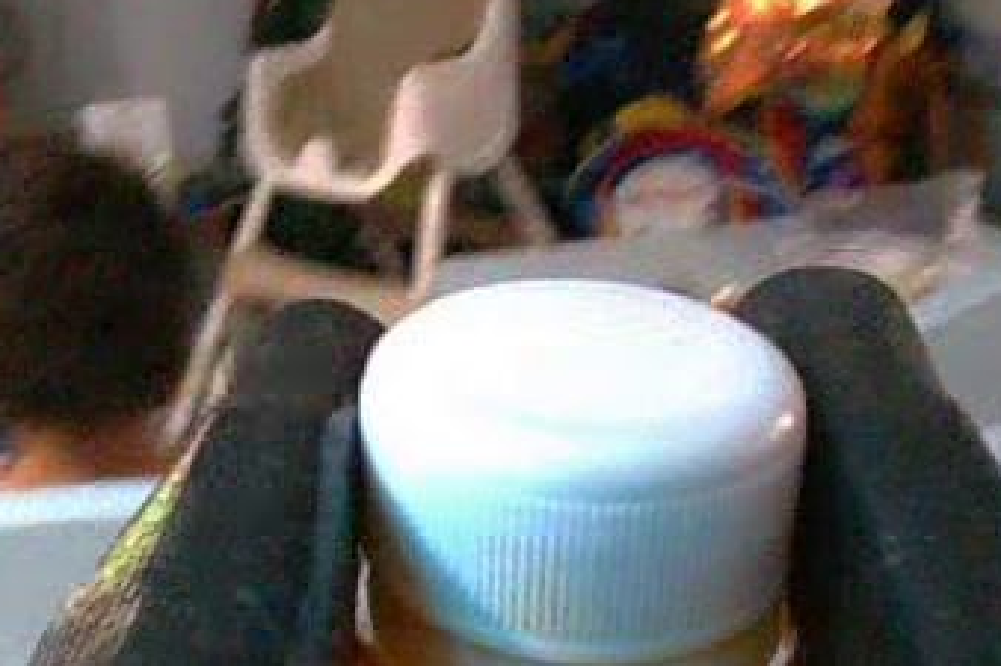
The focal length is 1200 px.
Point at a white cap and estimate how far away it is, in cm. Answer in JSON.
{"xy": [581, 445], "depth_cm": 6.7}
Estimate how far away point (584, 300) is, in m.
0.085
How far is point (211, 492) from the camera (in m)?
0.067
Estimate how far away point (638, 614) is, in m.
0.068
